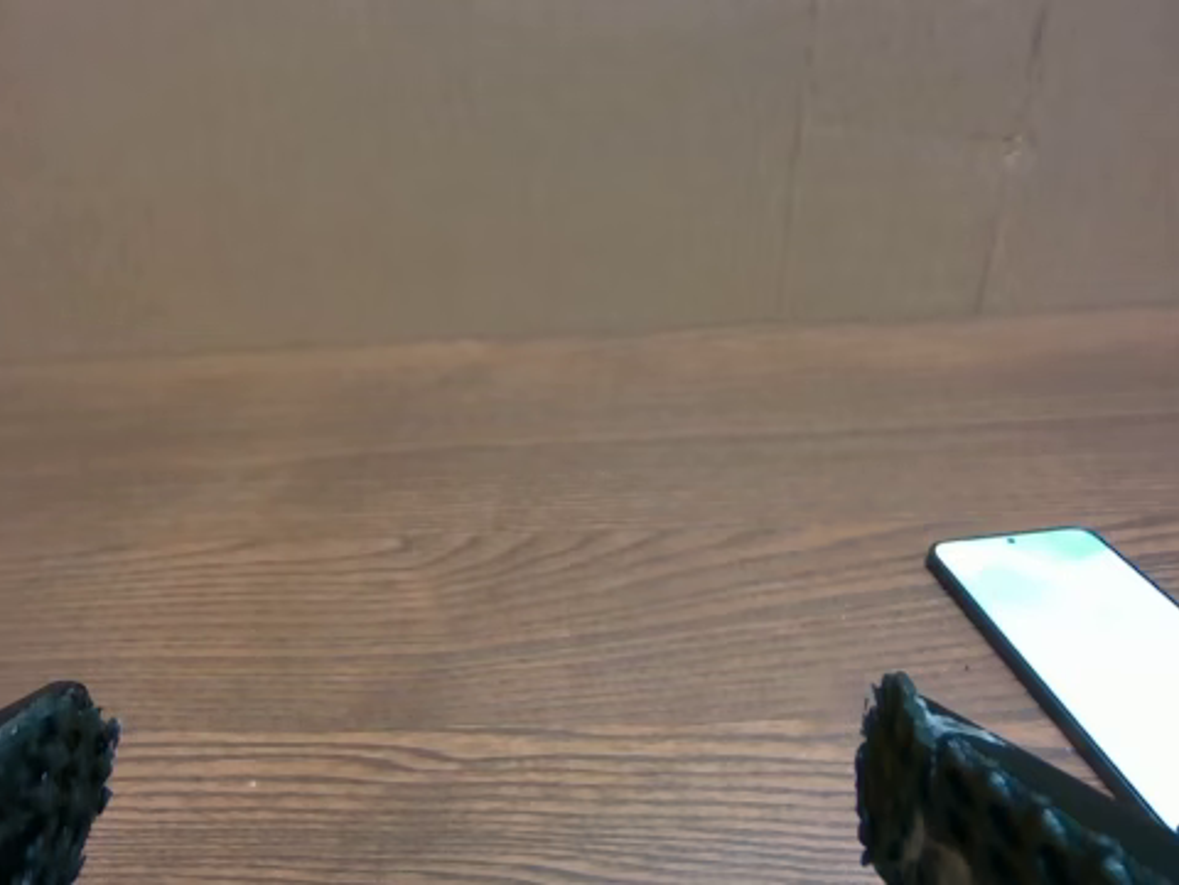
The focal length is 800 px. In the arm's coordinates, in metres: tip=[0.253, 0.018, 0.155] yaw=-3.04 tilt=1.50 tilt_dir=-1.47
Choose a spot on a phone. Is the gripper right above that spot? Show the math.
Phone: pixel (1160, 701)
Going straight down, the gripper lands: below the image
Gap right in the image: about 0.226 m
Gap up in the image: about 0.131 m
Image right, in the arm's axes = (cos(yaw), sin(yaw)) = (cos(-3.04), sin(-3.04)) = (-0.995, -0.101)
Image up, in the arm's axes = (-sin(yaw), cos(yaw)) = (0.101, -0.995)
Move = gap right * image right + gap up * image up = 0.226 * (-0.995, -0.101) + 0.131 * (0.101, -0.995) = (-0.212, -0.153) m
Target = tip + move = (0.253, 0.018) + (-0.212, -0.153) = (0.041, -0.135) m
Distance to move = sqrt((-0.212)^2 + (-0.153)^2) = 0.261 m
Lined up (within 0.02 m)? 0.261 >= 0.02, so no
